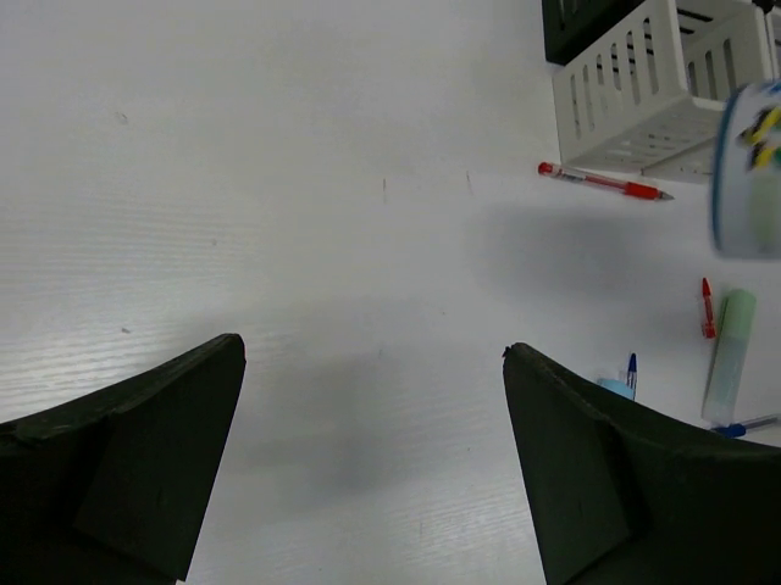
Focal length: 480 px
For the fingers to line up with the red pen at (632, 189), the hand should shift 7.8 inches to the right.
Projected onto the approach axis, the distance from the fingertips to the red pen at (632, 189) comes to 9.1 inches.
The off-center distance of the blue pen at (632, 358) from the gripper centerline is 7.5 inches to the right.
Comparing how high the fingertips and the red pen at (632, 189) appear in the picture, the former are lower.
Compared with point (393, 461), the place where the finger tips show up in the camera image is higher.
